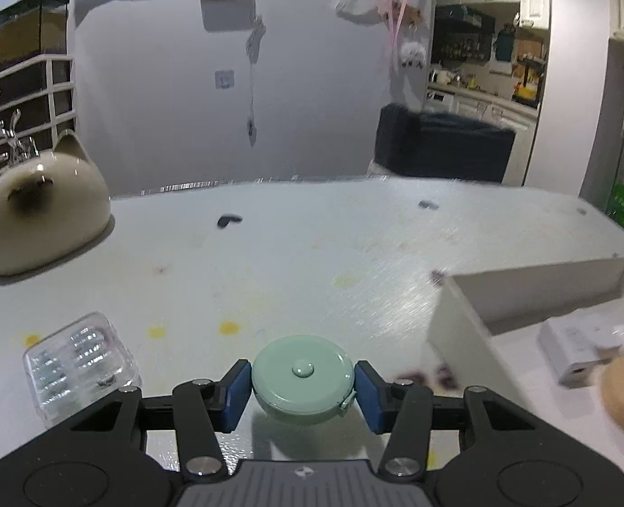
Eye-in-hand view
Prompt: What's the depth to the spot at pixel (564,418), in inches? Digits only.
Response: 6.1

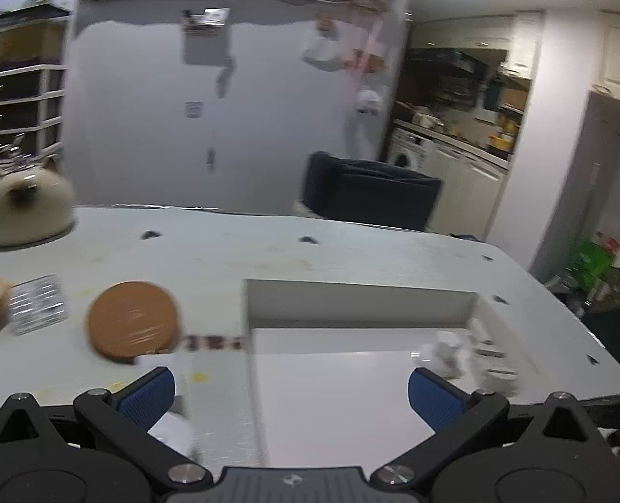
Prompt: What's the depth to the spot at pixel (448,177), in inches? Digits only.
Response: 96.0

